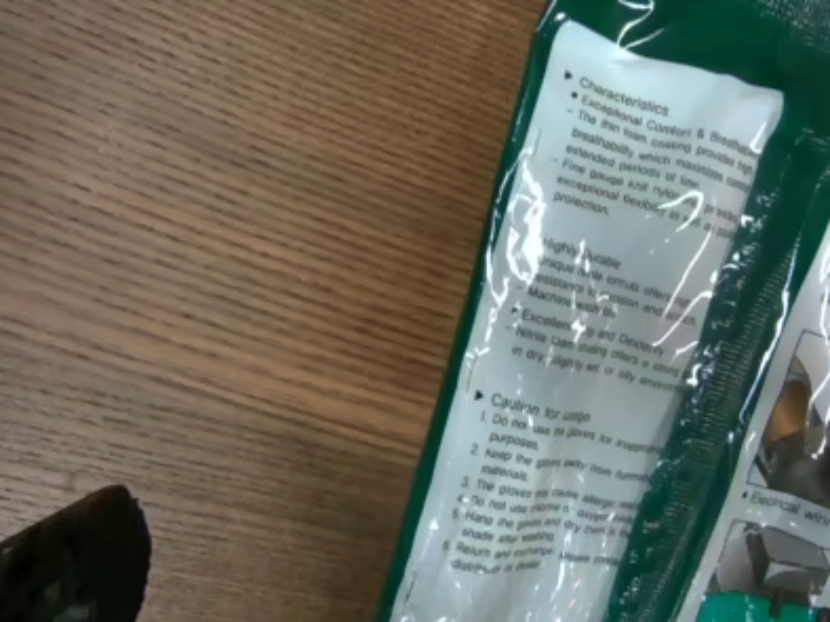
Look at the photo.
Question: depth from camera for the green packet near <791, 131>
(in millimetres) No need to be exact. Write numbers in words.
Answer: one hundred fifty-one millimetres

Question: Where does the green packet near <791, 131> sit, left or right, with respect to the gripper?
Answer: right

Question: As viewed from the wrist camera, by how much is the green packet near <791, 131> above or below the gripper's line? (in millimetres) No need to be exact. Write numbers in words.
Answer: up thirty-six millimetres

